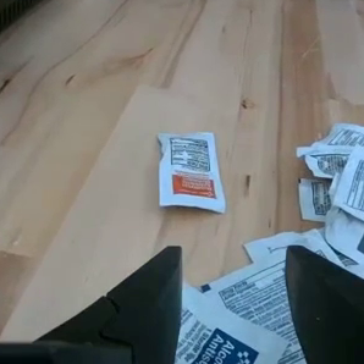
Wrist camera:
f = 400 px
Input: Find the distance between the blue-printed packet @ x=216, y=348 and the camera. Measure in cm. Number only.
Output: 13.8
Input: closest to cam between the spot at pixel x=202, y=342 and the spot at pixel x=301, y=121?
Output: spot at pixel x=202, y=342
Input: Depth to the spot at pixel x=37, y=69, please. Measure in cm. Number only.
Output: 27.9
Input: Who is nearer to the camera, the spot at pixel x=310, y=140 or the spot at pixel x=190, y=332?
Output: spot at pixel x=190, y=332
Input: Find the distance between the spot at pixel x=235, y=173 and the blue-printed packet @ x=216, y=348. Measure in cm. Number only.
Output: 10.2
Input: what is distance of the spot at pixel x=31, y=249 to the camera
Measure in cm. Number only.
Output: 17.1
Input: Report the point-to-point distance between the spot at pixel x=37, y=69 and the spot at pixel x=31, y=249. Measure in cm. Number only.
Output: 15.6
